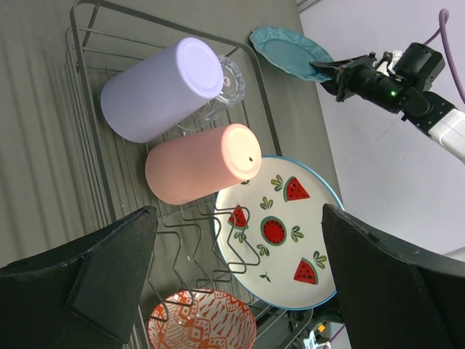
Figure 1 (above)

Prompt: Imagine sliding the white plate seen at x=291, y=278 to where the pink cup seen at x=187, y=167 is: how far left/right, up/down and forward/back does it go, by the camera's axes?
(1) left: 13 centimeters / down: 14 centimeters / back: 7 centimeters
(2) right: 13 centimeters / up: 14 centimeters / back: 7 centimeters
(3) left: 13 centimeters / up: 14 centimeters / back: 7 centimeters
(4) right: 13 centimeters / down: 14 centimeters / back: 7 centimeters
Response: (3) left: 13 centimeters / up: 14 centimeters / back: 7 centimeters

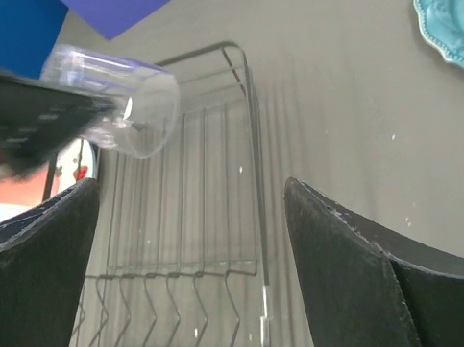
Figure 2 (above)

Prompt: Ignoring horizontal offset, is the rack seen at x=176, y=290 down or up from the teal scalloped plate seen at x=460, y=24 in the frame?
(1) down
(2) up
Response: (1) down

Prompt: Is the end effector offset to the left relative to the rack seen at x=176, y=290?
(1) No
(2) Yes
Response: (1) No

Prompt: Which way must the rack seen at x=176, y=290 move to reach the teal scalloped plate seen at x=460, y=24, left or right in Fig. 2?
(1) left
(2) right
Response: (2) right

